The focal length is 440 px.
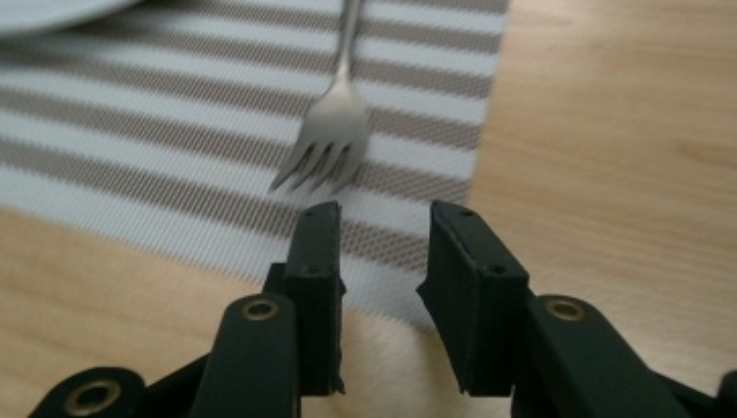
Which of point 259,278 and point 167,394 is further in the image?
point 259,278

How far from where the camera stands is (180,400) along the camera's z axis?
0.064 metres

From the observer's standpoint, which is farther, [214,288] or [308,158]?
[308,158]

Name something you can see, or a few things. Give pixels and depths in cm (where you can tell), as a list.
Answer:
- fork (330,143): 15.1 cm
- plate (39,1)

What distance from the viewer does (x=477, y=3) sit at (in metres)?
0.181

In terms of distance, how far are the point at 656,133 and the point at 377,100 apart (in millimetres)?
92

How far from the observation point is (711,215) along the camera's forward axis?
0.132 meters

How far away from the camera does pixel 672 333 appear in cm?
11.7

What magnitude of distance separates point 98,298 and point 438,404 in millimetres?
103

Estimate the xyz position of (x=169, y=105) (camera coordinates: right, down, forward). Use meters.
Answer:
(-0.075, -0.039, 0.164)

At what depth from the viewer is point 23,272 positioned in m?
0.135

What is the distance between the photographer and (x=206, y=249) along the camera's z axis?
0.135 m

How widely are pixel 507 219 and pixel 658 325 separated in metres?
0.047

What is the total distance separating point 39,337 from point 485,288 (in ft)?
0.424

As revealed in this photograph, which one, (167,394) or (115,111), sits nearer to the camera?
(167,394)

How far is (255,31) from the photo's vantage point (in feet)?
0.593

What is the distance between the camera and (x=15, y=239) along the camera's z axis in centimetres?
14.0

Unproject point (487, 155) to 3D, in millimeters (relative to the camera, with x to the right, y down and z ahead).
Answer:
(39, -17, 146)
